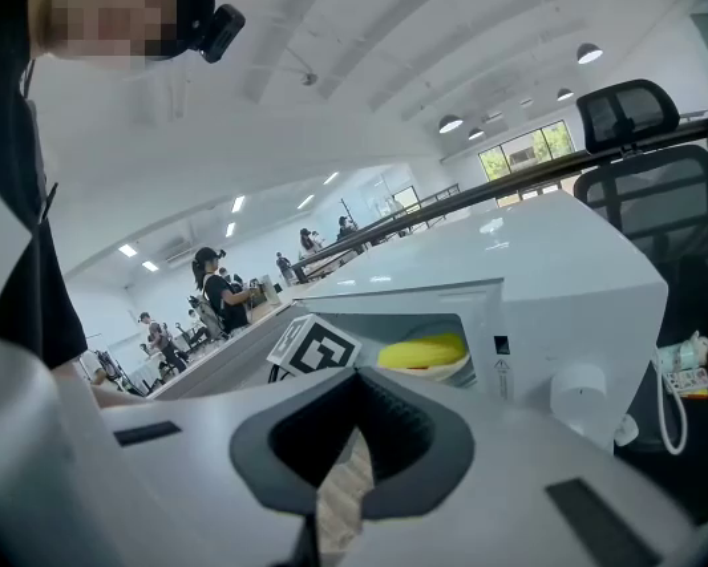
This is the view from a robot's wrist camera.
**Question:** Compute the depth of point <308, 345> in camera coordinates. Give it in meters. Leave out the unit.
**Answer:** 0.192

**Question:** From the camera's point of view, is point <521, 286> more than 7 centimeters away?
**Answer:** yep

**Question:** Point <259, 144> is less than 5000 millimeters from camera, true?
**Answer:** yep

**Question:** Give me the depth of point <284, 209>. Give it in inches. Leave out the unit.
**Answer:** 173.7

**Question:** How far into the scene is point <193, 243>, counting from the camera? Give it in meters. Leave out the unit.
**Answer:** 3.780

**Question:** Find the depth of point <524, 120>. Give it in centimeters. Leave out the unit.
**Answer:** 306.4

